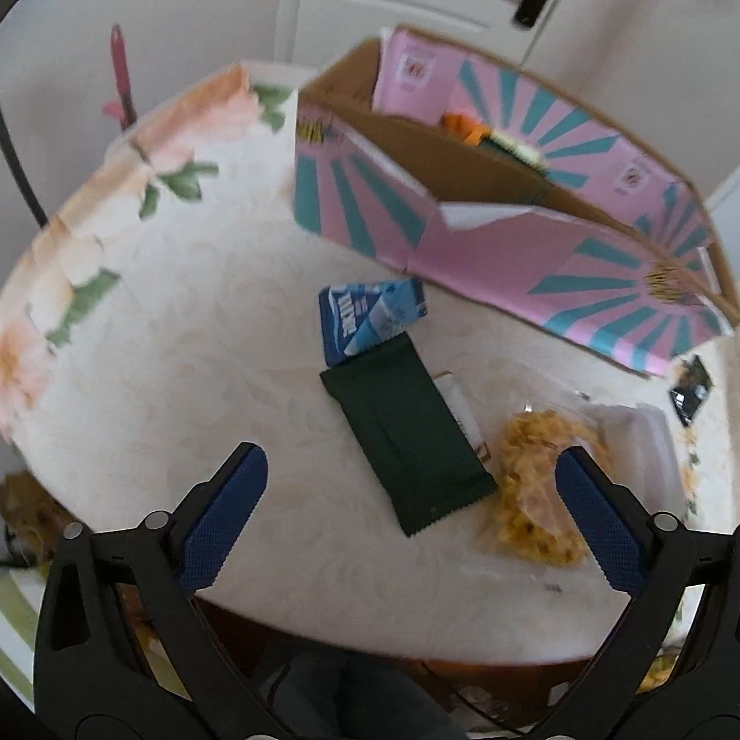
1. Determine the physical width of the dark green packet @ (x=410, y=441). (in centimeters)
The dark green packet @ (x=410, y=441): about 4.8 centimeters.
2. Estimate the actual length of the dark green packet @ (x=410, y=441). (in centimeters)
around 9.5 centimeters
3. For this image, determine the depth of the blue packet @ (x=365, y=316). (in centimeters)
Depth: 17.7 centimeters.
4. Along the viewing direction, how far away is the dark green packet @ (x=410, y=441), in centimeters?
About 16.5 centimeters.
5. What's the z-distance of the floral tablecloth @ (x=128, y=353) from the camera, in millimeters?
Somewhere near 151 millimeters.
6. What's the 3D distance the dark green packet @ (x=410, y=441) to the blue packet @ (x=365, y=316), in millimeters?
approx 67 millimeters
